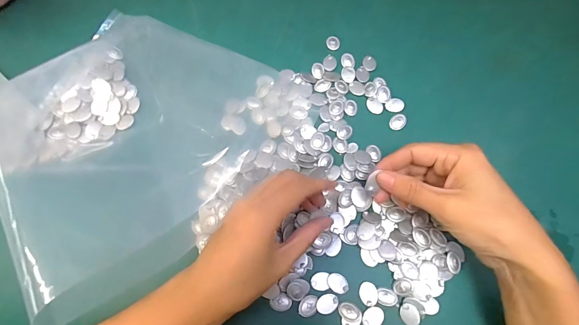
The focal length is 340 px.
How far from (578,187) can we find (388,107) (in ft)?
0.652

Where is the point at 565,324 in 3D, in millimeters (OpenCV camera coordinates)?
(174, 102, 215)

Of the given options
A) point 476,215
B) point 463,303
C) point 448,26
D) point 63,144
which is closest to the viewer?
point 476,215

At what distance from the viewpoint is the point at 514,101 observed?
14.53 inches

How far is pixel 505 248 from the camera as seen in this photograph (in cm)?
22.0

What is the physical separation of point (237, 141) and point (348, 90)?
0.423 ft

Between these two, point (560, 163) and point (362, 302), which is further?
point (560, 163)

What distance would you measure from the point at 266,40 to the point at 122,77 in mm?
161

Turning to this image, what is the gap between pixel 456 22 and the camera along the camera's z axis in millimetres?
396

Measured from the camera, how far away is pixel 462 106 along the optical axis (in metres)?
0.365

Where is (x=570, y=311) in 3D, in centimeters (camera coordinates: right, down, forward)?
(17.5, 9.3, 21.2)

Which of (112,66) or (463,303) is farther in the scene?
(112,66)

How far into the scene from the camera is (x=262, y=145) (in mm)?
341

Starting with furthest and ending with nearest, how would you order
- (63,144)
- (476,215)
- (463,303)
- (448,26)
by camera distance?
(448,26)
(63,144)
(463,303)
(476,215)

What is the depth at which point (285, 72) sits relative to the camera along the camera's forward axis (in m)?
0.365

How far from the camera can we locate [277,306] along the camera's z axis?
0.959 feet

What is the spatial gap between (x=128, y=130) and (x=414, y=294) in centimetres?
31.0

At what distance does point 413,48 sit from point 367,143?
0.133 m

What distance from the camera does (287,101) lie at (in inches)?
13.97

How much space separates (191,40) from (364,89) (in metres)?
0.196

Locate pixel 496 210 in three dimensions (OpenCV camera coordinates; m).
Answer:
(0.136, 0.031, 0.223)

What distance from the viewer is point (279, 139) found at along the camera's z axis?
34.2cm

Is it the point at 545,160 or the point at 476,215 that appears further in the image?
the point at 545,160
